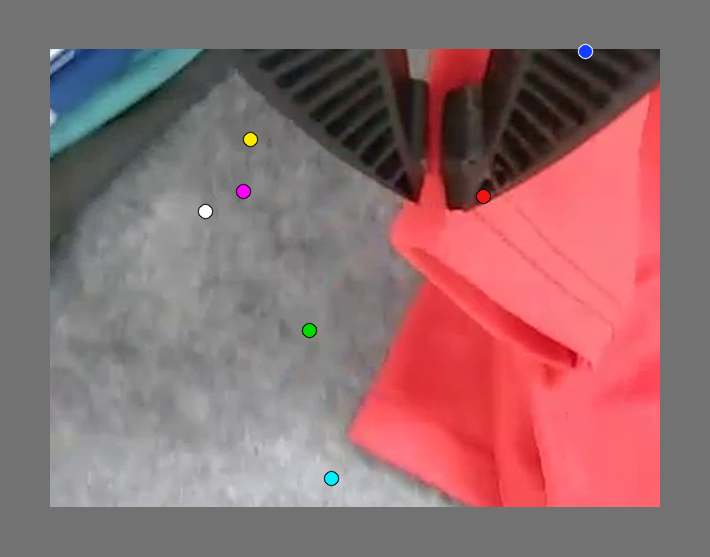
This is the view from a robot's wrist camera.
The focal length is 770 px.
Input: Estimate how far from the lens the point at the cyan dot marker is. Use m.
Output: The point at the cyan dot marker sits about 0.257 metres away.
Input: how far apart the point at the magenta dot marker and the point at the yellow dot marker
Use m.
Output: Best guess: 0.020 metres.
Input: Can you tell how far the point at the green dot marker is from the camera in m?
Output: About 0.268 metres from the camera.
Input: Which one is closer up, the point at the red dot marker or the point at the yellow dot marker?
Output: Pretty sure it's the point at the red dot marker.
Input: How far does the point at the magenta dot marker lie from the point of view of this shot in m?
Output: 0.282 metres.
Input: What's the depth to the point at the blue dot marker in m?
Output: Around 0.093 metres.
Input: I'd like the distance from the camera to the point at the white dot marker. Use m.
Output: That's 0.283 metres.
